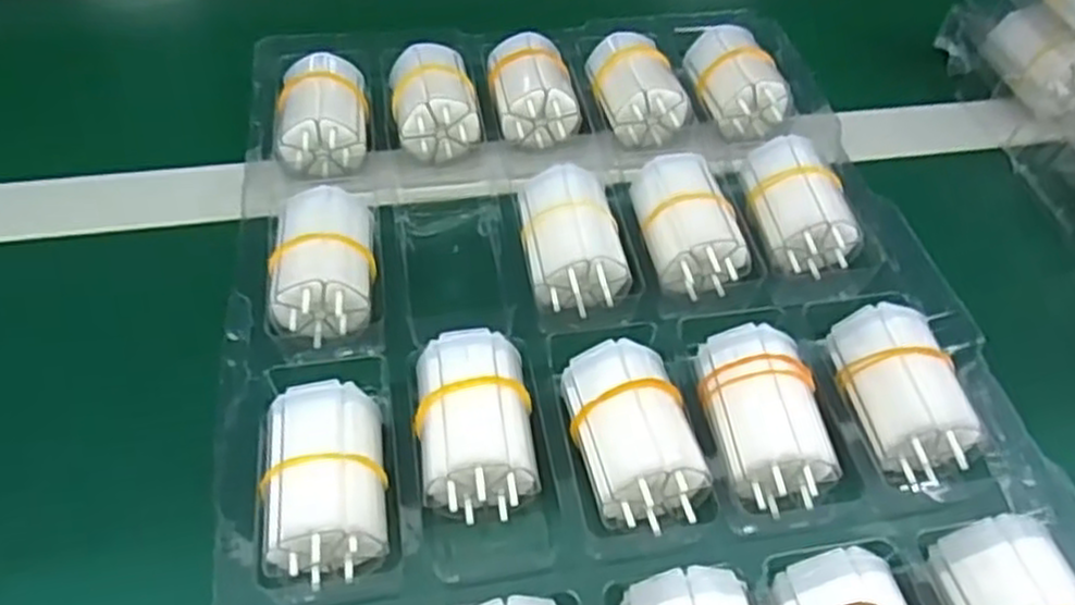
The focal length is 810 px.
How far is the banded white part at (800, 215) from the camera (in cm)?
35.8
